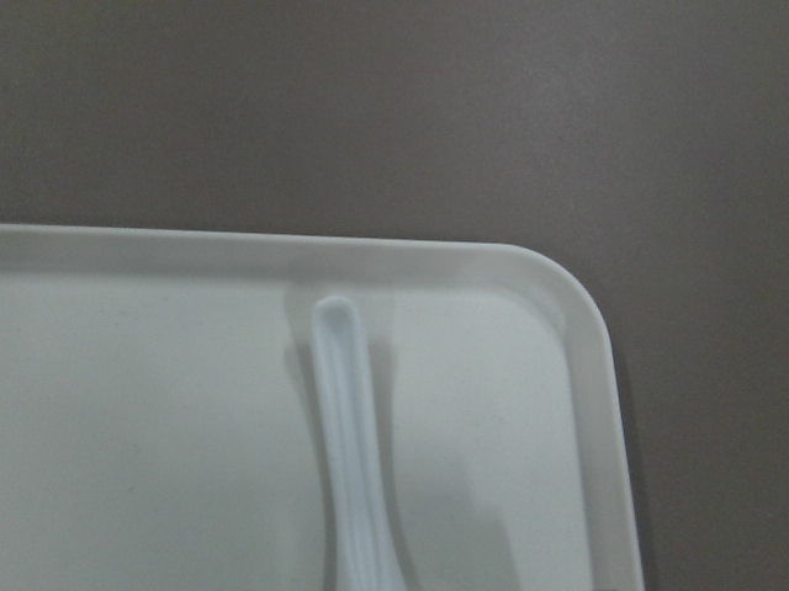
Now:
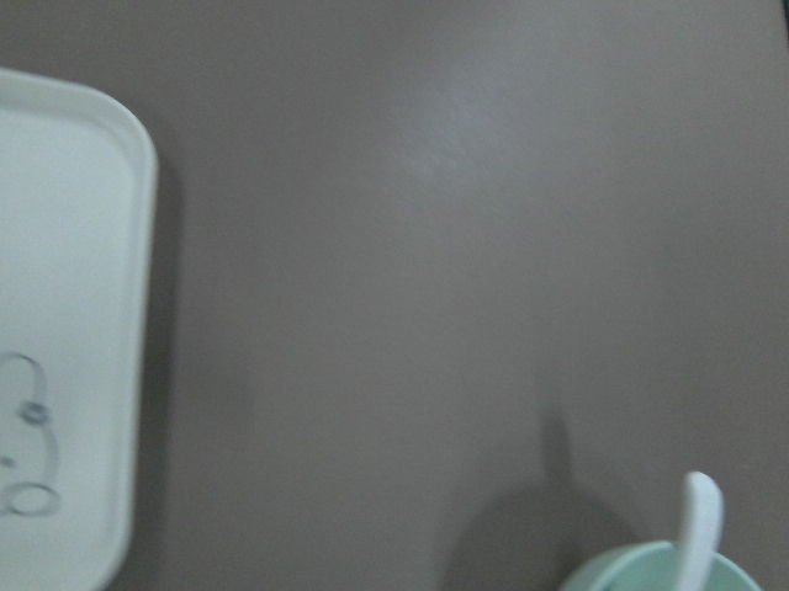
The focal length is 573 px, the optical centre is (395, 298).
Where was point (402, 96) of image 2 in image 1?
out of view
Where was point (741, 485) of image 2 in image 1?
out of view
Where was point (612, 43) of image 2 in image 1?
out of view
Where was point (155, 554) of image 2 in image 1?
out of view
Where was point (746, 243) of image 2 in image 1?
out of view
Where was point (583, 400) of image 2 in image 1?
out of view
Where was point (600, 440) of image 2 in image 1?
out of view
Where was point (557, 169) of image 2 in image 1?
out of view
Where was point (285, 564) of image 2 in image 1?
out of view
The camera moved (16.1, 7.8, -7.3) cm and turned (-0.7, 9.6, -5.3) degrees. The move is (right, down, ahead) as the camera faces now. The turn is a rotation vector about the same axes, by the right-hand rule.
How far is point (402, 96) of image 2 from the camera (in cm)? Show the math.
Same point in image 1: out of view, so can't triangulate
Estimated depth ≈ 34.0 cm
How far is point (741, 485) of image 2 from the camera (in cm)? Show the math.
Same point in image 1: out of view, so can't triangulate
Estimated depth ≈ 35.6 cm
